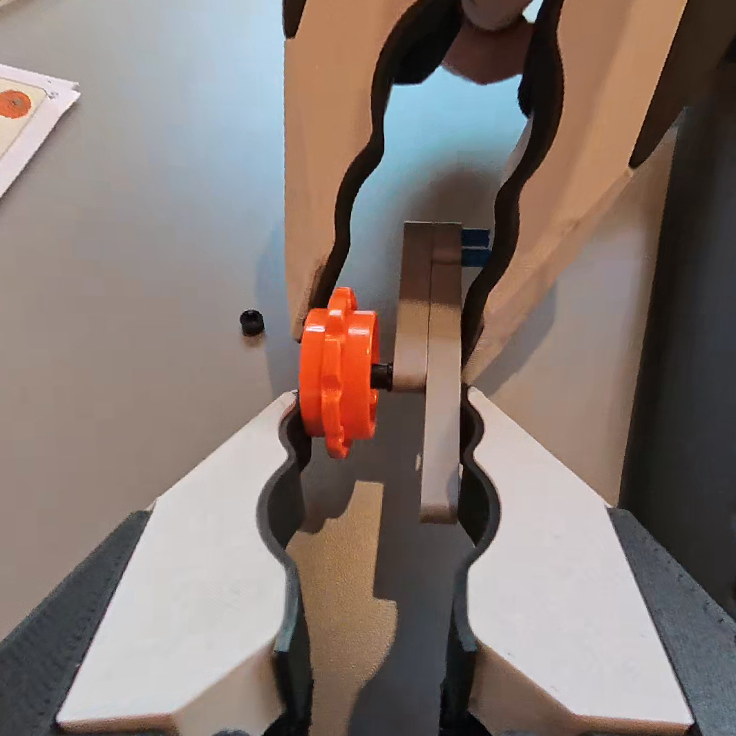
Which would the camera see as farther away: the tiny black pin @ (253, 322) or the orange gear @ (339, 370)? -> The tiny black pin, I'd say.
I need to know: is the spot at (52, 169) over 4 inches from the camera? -> yes
The spot at (106, 450) or the spot at (354, 285), farther from camera? -> The spot at (354, 285) is further.
Measure how much further back the spot at (182, 433) is relative to the spot at (625, 559). Report lengths in inches. A rough figure will do. -> Approximately 4 inches.
